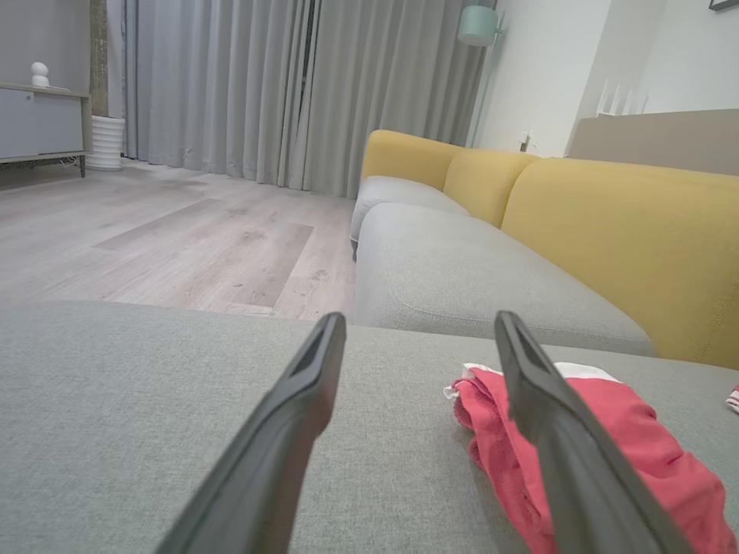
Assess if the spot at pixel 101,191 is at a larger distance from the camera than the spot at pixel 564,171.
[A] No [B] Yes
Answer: B
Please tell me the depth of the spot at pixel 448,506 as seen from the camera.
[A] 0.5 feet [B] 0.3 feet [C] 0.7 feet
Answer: C
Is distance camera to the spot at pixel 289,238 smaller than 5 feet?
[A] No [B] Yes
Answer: A
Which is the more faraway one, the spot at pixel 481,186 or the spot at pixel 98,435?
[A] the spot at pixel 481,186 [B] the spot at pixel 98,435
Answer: A
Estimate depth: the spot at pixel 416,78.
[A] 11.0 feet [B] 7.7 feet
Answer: A
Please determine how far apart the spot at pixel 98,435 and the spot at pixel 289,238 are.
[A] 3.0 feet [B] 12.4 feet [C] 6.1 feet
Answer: C
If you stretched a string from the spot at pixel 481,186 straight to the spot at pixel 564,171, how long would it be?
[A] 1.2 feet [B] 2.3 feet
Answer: B
